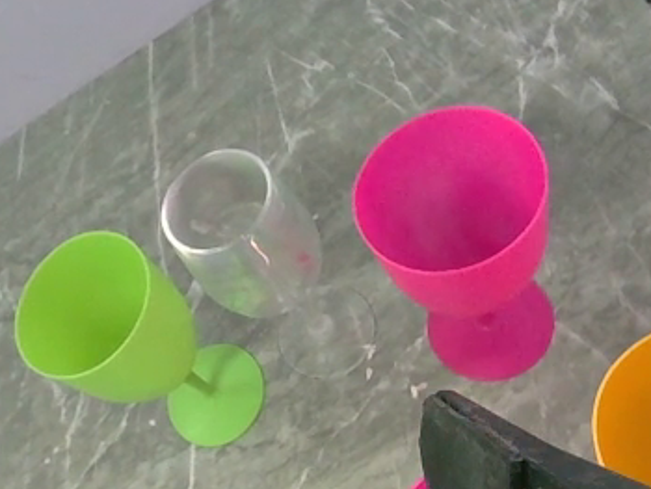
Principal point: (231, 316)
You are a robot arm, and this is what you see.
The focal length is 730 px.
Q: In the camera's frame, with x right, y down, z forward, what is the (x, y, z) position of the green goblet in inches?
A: (-3.0, 0.1, 17.2)
